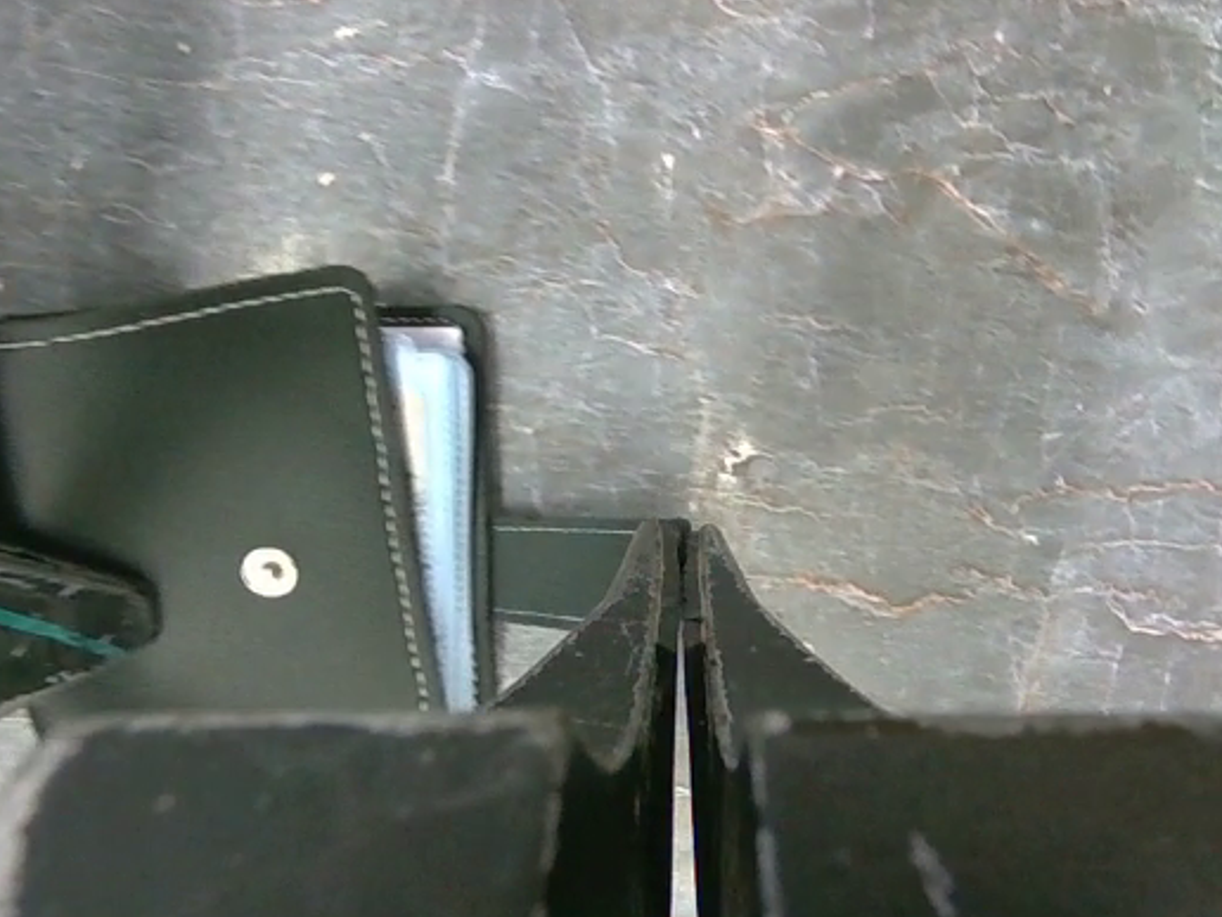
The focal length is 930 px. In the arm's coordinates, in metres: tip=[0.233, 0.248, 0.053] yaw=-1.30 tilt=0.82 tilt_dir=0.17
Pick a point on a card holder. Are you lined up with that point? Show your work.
Card holder: pixel (207, 437)
Spot straight below the gripper: (661, 510)
Gap right in the image ≈ -0.082 m
Gap up in the image ≈ 0.018 m
Image right, in the arm's axes = (cos(yaw), sin(yaw)) = (cos(-1.30), sin(-1.30)) = (0.267, -0.964)
Image up, in the arm's axes = (-sin(yaw), cos(yaw)) = (0.964, 0.267)
Move = gap right × image right + gap up × image up = -0.082 × (0.267, -0.964) + 0.018 × (0.964, 0.267) = (-0.005, 0.084) m
Goal = tip + move = (0.233, 0.248) + (-0.005, 0.084) = (0.228, 0.332) m
Length of the move = √((-0.005)² + 0.084²) = 0.084 m
Lined up (within 0.02 m)? 0.084 ≥ 0.02, so no
